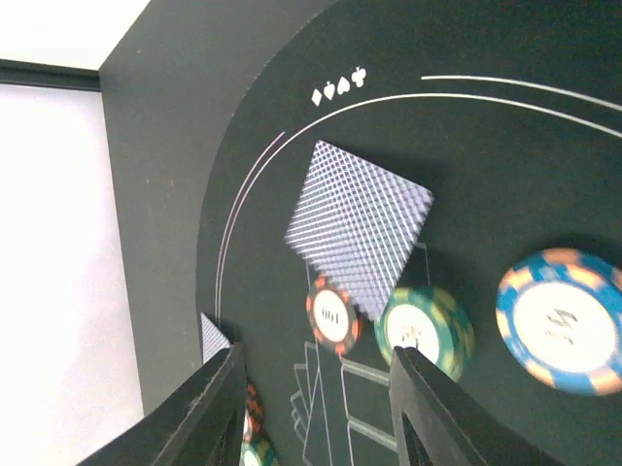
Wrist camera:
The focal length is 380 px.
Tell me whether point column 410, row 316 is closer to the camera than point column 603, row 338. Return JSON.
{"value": false}
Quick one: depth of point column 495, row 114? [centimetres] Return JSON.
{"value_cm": 13.6}
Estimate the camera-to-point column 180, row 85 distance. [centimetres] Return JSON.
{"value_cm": 35.0}
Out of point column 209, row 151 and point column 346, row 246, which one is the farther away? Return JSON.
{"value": "point column 209, row 151"}
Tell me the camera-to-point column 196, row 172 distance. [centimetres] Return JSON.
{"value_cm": 34.6}
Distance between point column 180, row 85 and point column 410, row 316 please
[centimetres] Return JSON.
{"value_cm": 30.4}
